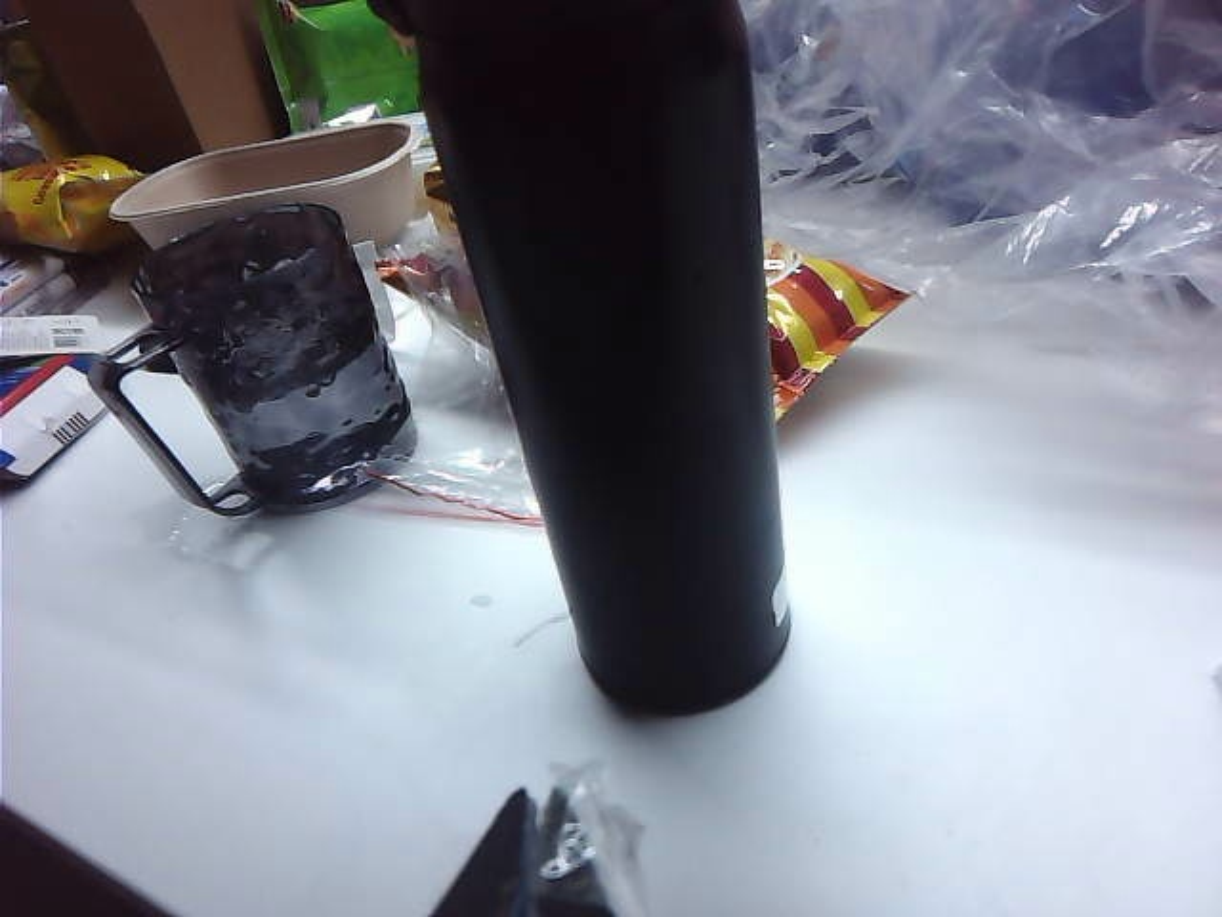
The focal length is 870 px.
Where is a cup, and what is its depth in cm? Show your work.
Location: (277, 365)
Opposite edges: (193, 234), (293, 511)
Apparent span = √((293 − 193)² + (511 − 234)²) = 294 px
Real span ≈ 11.2 cm
Distance = focal length × real span / apparent span = 870 × 11.2 / 294 = 33.1 cm
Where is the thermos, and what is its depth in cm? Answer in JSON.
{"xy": [621, 344], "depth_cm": 17.2}
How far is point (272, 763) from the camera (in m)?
0.25
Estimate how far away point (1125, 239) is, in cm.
26.8
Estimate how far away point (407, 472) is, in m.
0.35
